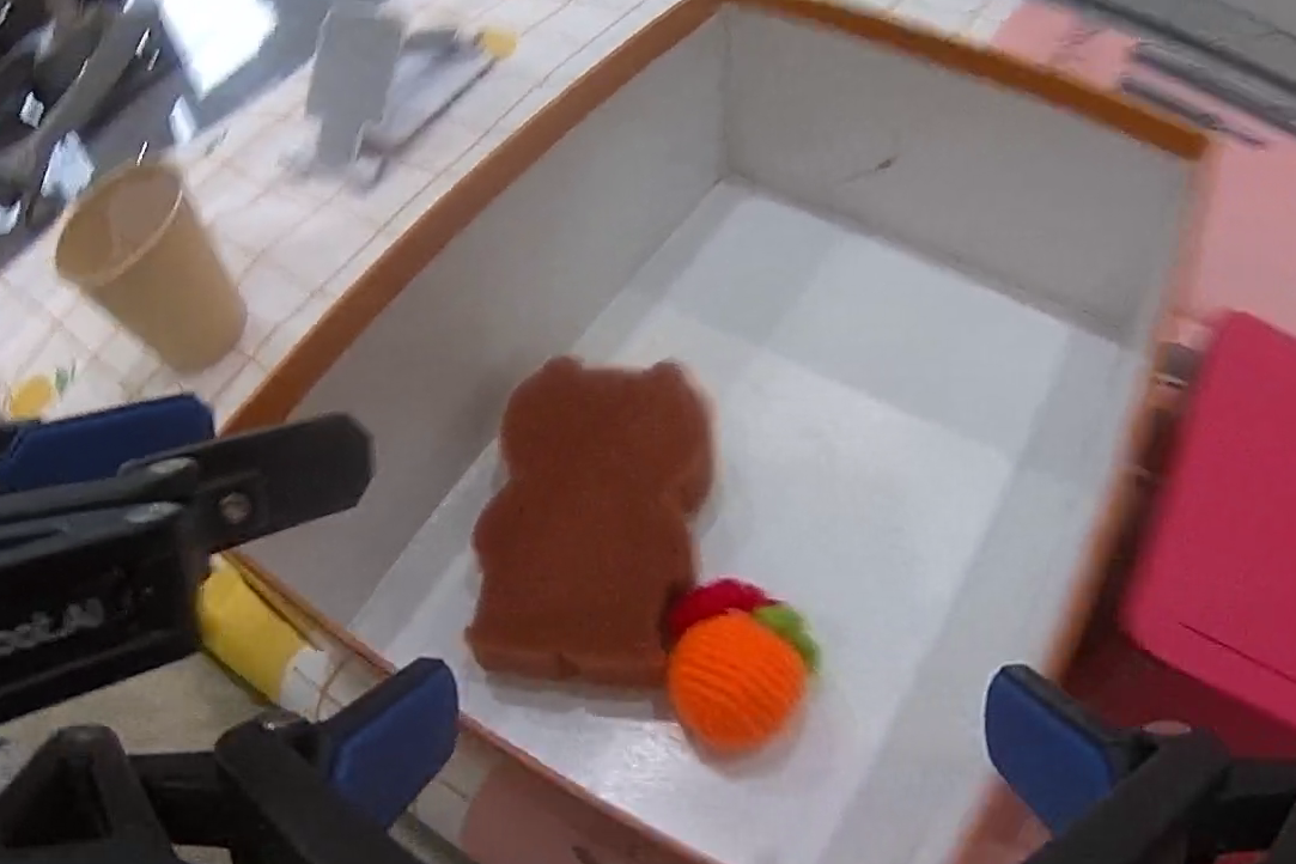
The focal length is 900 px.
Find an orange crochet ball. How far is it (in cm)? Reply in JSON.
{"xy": [735, 677], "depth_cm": 25.6}
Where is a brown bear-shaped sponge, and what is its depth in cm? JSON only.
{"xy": [582, 548], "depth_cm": 28.2}
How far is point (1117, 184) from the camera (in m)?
0.305
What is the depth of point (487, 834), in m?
0.268
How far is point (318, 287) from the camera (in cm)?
39.4
